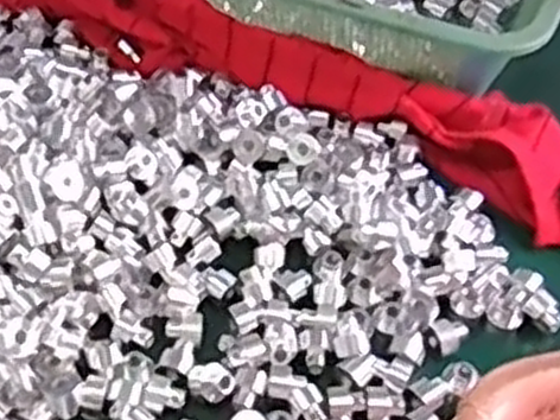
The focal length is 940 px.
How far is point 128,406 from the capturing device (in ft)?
1.337

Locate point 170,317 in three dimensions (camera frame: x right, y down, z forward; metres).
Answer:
(-0.051, 0.050, 0.436)

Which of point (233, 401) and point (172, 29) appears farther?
point (172, 29)

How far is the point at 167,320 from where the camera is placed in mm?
435

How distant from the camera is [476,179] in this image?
1.662 ft

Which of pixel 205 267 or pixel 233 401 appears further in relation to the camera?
pixel 205 267

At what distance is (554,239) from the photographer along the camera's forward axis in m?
0.491

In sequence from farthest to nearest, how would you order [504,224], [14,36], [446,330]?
[14,36] > [504,224] > [446,330]

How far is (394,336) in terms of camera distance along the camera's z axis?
0.443 m

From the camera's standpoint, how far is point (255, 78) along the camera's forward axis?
0.526m

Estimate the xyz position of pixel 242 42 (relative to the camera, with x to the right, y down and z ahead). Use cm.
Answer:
(-2.1, -9.4, 52.2)

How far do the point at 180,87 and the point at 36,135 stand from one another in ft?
0.282

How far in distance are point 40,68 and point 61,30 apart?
0.053 meters

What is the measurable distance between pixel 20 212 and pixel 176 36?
0.485ft

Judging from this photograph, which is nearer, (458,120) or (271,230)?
(271,230)

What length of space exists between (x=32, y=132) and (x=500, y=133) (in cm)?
24.8

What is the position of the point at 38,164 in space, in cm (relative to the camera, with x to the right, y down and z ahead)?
(-12.1, -2.3, 46.5)

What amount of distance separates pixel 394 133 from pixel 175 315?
16.9 centimetres

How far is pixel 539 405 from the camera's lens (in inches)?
14.40

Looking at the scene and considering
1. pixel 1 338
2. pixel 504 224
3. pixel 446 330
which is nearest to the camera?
pixel 1 338

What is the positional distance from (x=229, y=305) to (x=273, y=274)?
2.8 cm

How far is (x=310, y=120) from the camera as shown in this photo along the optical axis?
1.723 feet

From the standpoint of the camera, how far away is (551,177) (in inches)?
19.76
